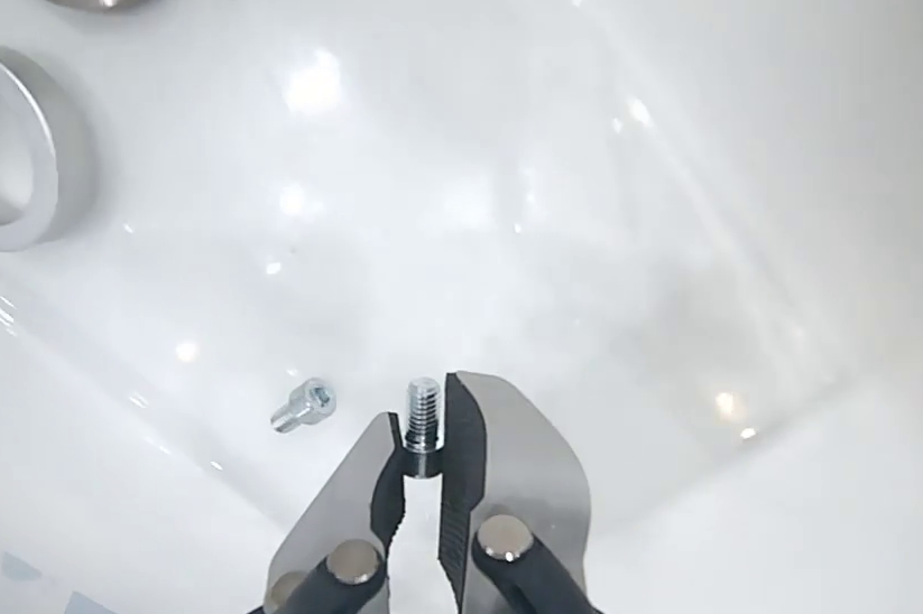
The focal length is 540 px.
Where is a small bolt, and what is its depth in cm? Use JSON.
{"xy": [423, 405], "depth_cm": 12.0}
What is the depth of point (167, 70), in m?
0.138
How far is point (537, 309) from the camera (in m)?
0.161
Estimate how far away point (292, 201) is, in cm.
15.2
